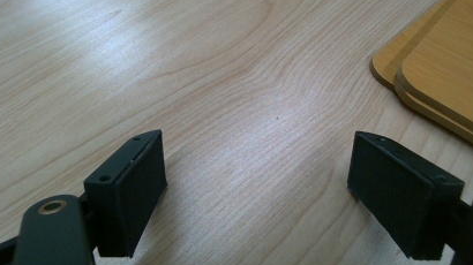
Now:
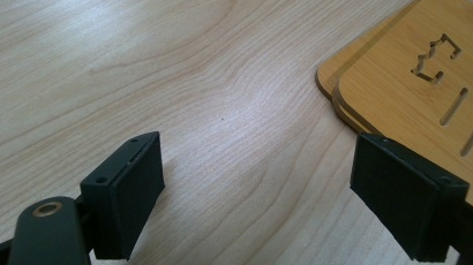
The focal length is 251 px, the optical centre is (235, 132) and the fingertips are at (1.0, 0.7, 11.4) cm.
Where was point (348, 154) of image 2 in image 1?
[424, 146]
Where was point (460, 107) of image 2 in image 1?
out of view
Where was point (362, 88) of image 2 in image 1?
[430, 71]
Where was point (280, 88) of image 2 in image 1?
[334, 82]
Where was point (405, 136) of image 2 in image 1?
out of view
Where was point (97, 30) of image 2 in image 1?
[141, 43]
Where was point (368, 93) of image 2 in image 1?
[438, 77]
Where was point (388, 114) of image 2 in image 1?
[468, 97]
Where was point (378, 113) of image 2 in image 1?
[456, 97]
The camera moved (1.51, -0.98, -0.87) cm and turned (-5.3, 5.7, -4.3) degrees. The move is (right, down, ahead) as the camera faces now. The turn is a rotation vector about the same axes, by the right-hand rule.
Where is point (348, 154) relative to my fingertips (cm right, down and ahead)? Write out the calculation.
In image 1: (424, 146)
Lens distortion: small
With the camera's turn undone = (424, 146) rotated by (5.3, -5.7, 4.3) degrees = (386, 135)
Parallax in x = 386 - 348 = 38 px
Pixels from centre = 386 - 235 = 151 px
Depth = (focal length * move right - pixels from centre * move ahead) / parallax = (251 * 1.51 - 151 * (-0.87)) / 38 = (379.01 - (-131.37)) / 38 = 510.38 / 38 = 13.4 cm
Right of the camera = (x - centre x) * depth / focal length = (348 - 235) * 13.4 / 251 = 6.0 cm
Down from the camera = (y - centre y) * depth / focal length = (154 - 132) * 13.4 / 251 = 1.2 cm
From the fingertips = (right, down, depth) - fingertips = (6.0, 1.2, 13.4) - (1.0, 0.7, 11.4) = (5.0, 0.5, 2.0) cm
Between the fingers? no
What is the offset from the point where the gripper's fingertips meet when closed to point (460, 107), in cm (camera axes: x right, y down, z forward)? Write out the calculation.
In image 1: out of view, so can't triangulate
Estimated depth: about 13.9 cm
Right of the camera = (x - centre x) * depth / focal length = (460 - 235) * 13.9 / 251 = 12.5 cm
Down from the camera = (y - centre y) * depth / focal length = (107 - 132) * 13.9 / 251 = -1.4 cm
From the fingertips = (right, down, depth) - fingertips = (12.5, -1.4, 13.9) - (1.0, 0.7, 11.4) = (11.5, -2.1, 2.5) cm
Between the fingers? no
